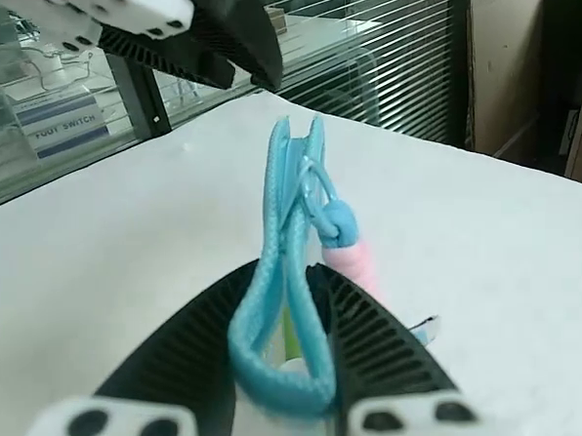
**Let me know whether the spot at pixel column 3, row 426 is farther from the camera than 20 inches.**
No

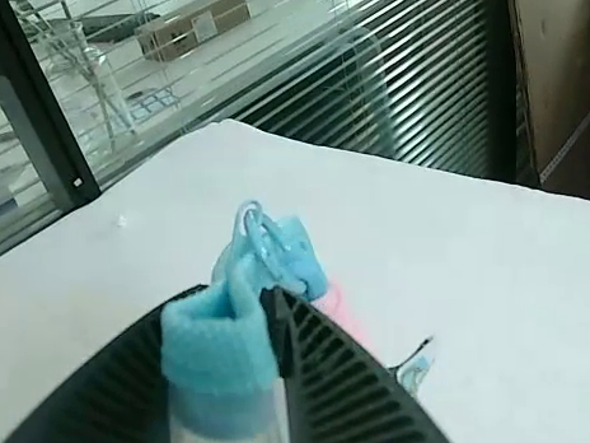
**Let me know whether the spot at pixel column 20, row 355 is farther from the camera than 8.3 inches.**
Yes

